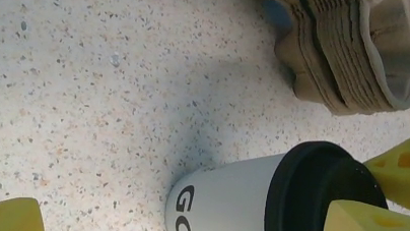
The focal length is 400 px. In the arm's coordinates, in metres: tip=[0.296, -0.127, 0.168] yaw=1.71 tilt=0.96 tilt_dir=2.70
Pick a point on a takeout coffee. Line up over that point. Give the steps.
Takeout coffee: pixel (230, 225)
Going straight down, the gripper lands at: (6, 199)
Gap right in the image: about 0.096 m
Gap up in the image: about -0.011 m
Image right, in the arm's axes = (cos(yaw), sin(yaw)) = (cos(1.71), sin(1.71)) = (-0.139, 0.990)
Image up, in the arm's axes = (-sin(yaw), cos(yaw)) = (-0.990, -0.139)
Move = gap right * image right + gap up * image up = 0.096 * (-0.139, 0.990) + (-0.011) * (-0.990, -0.139) = (-0.002, 0.097) m
Target = tip + move = (0.296, -0.127) + (-0.002, 0.097) = (0.294, -0.030) m
Length of the move = sqrt((-0.002)^2 + 0.097^2) = 0.097 m
Lined up before moving (within 0.02 m)? 0.097 >= 0.02, so no
